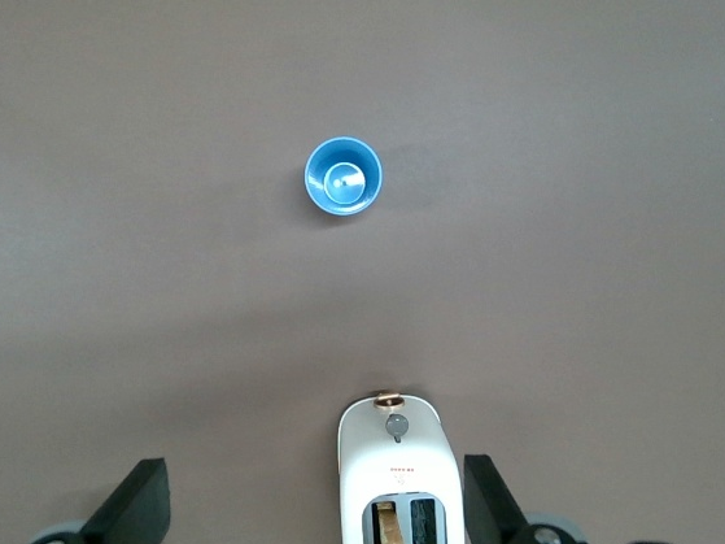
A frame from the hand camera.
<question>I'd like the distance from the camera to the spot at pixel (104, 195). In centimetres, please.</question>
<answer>63.9 centimetres</answer>
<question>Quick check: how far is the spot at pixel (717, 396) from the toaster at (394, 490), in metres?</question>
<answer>0.479 metres</answer>
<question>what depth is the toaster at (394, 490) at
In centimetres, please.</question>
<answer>51.0 centimetres</answer>
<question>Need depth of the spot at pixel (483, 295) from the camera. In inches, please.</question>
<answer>26.0 inches</answer>
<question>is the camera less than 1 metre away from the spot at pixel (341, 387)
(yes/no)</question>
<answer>yes</answer>
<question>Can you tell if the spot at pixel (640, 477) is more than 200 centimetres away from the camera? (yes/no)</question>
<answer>no</answer>
